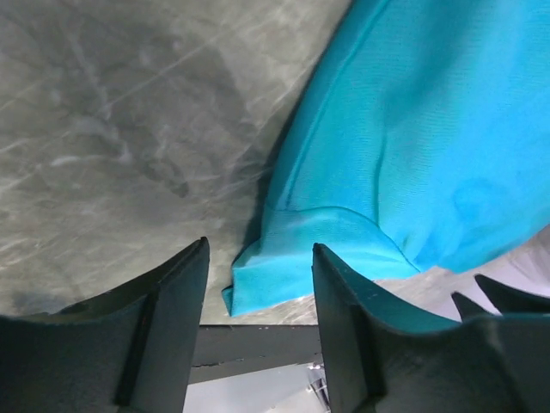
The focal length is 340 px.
farthest of point (397, 120) and point (151, 31) = Point (397, 120)
point (544, 302) observed depth = 17 inches
camera-to-point (148, 157) distance = 5 inches
closer to viewer point (454, 381) vs point (474, 50) = Point (454, 381)
depth to point (408, 232) = 8 inches
